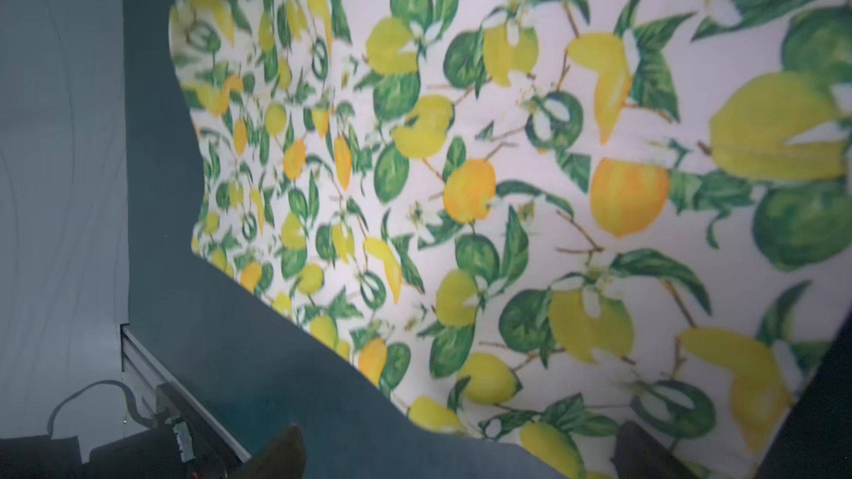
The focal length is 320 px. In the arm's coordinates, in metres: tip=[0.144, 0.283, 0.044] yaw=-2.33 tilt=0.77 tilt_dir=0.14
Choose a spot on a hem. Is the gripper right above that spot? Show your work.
Hem: at (417, 421)
Spot straight below the gripper: (502, 404)
Error right in the image ~ -0.041 m
Error up in the image ~ -0.017 m
Image right, in the arm's axes = (cos(yaw), sin(yaw)) = (cos(-2.33), sin(-2.33)) = (-0.688, -0.725)
Image up, in the arm's axes = (-sin(yaw), cos(yaw)) = (0.725, -0.688)
Move = error right * image right + error up * image up = -0.041 * (-0.688, -0.725) + (-0.017) * (0.725, -0.688) = (0.016, 0.041) m
Target = tip + move = (0.144, 0.283) + (0.016, 0.041) = (0.160, 0.324) m
Length of the move = sqrt(0.016**2 + 0.041**2) = 0.044 m
Lined up (within 0.02 m)? 0.044 >= 0.02, so no
